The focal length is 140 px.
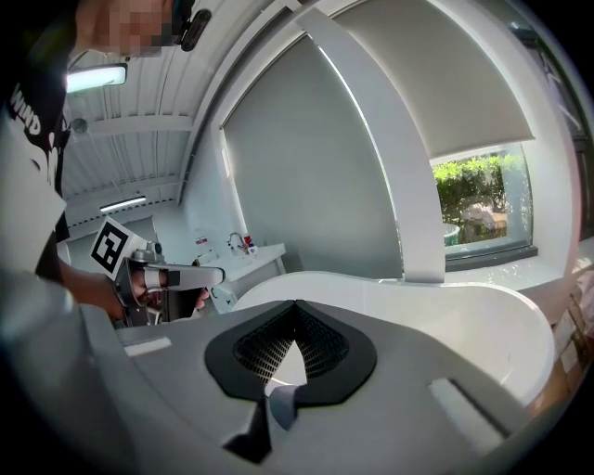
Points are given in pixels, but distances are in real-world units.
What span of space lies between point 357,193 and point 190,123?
2.351m

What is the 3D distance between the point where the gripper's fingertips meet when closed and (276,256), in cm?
95.7

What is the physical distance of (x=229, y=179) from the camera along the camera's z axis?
1590 mm

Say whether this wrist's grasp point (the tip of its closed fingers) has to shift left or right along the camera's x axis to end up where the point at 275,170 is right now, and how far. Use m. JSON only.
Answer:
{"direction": "left", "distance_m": 0.195}

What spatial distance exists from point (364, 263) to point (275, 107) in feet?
4.798

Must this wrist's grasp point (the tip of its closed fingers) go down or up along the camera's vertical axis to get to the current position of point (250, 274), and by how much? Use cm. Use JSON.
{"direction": "down", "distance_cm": 22.5}

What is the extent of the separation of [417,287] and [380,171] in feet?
2.068

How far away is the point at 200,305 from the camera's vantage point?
0.175 m

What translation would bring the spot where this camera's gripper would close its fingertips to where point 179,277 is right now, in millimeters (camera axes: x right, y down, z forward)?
(-135, 2, 27)

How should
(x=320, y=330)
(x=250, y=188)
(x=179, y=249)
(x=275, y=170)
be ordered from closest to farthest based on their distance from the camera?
(x=320, y=330), (x=275, y=170), (x=250, y=188), (x=179, y=249)

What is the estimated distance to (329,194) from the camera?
0.912 m

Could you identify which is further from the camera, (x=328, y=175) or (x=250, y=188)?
(x=250, y=188)

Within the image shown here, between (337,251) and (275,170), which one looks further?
(275,170)

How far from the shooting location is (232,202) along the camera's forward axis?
159.5 cm

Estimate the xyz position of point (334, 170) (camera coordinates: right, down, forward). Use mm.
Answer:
(234, -401, 846)

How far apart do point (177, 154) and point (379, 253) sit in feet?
11.434

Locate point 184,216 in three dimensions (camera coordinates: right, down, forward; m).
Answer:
(-3.730, -0.510, 3.819)

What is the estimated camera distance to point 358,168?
0.752 meters

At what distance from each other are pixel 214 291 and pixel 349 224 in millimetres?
1306

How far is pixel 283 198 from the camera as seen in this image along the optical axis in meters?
1.171

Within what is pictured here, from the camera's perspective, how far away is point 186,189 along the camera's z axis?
9.601ft

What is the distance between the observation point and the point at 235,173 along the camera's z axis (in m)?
1.546

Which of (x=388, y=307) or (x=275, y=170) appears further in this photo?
(x=275, y=170)

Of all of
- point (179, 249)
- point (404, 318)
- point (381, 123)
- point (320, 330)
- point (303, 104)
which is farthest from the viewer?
point (179, 249)

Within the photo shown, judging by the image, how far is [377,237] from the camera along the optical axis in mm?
785

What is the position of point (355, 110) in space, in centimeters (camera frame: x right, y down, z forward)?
(34.8, -73.3, 65.0)

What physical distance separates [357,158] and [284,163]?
1.925 feet
